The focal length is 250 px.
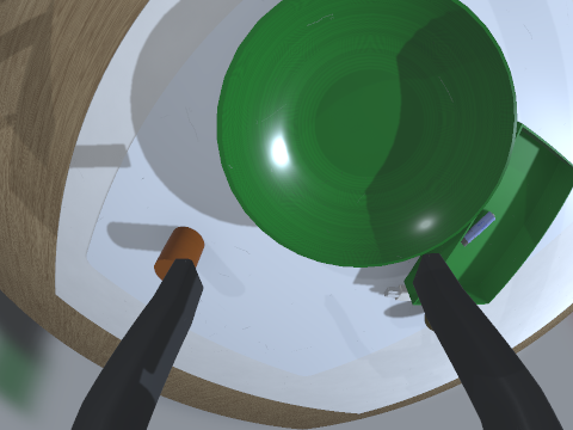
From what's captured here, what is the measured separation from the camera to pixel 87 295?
32.0 cm

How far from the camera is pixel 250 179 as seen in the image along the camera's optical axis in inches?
6.18

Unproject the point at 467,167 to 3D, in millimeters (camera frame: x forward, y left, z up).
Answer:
(152, -133, 36)

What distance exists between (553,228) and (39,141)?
5.702 feet

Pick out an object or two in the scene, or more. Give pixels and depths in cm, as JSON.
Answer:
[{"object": "cylinder", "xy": [179, 247], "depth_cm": 20.1}, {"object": "tray", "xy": [515, 223], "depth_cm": 20.2}, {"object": "battery", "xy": [478, 228], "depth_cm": 19.7}, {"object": "bowl", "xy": [365, 126], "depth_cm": 16.1}, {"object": "plug", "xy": [398, 293], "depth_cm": 25.5}]

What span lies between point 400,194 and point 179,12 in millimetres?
213

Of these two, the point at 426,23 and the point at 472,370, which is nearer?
the point at 472,370

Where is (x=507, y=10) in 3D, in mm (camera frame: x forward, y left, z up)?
(92, -162, 161)

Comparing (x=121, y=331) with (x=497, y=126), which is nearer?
(x=497, y=126)

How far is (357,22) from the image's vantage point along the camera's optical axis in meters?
0.112

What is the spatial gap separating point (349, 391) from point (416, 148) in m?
0.587

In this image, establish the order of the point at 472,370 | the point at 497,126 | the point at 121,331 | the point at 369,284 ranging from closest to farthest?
the point at 472,370
the point at 497,126
the point at 369,284
the point at 121,331

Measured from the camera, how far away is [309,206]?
7.26 inches

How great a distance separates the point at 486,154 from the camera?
137mm

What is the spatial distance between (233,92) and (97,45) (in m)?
0.992

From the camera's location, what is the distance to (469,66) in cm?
11.0

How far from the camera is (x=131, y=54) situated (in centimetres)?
13.9

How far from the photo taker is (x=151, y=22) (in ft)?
0.413
